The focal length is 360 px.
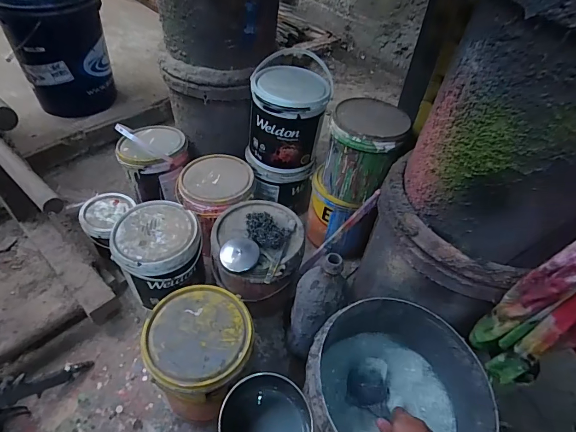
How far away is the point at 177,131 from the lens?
100.8 cm

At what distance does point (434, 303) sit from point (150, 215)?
0.587 m

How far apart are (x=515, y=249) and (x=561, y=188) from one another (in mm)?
126

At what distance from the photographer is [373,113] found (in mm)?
794

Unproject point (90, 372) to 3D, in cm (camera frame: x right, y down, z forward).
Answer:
(-40.7, 32.1, 72.6)

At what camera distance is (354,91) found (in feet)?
5.648

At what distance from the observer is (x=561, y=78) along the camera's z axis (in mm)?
346

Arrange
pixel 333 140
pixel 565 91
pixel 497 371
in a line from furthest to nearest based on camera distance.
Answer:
pixel 333 140 → pixel 497 371 → pixel 565 91

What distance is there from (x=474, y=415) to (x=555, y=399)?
38.7cm

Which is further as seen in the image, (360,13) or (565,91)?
(360,13)

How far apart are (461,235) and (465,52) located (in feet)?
0.772

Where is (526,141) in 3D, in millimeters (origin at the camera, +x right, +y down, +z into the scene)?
(251, -78, 395)

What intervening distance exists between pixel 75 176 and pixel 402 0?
5.332ft

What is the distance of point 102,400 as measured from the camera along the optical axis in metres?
0.692

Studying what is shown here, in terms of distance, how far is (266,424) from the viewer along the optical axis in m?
0.334

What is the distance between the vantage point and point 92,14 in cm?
114.9

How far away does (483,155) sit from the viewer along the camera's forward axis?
0.437 metres

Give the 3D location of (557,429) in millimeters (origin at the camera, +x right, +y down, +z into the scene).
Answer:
(551, 438, 758)

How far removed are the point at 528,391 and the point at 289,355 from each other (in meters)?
0.508

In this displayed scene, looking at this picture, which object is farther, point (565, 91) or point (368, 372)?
point (368, 372)

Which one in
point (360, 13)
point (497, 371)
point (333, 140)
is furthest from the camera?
point (360, 13)

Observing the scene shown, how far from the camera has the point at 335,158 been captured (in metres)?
0.794

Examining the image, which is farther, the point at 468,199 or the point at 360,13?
the point at 360,13
